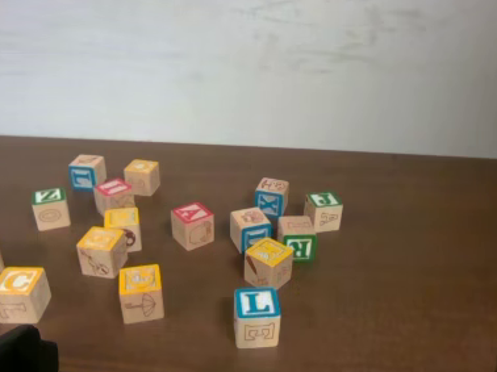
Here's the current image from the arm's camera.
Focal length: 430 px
**Question:** Horizontal alignment with the yellow block at 140,280 requires moving which way, left or right?
A. left
B. right
**Answer:** A. left

**Question:** In the approach direction, what's the distance between the fingertips and the yellow block at 140,280?
A. 90 millimetres
B. 427 millimetres
C. 41 millimetres
D. 196 millimetres
**Answer:** D. 196 millimetres

**Question:** Project the fingertip-to-cube at 255,301 vector onto the approach axis: how long is it?
A. 177 millimetres
B. 327 millimetres
C. 1111 millimetres
D. 603 millimetres
**Answer:** A. 177 millimetres

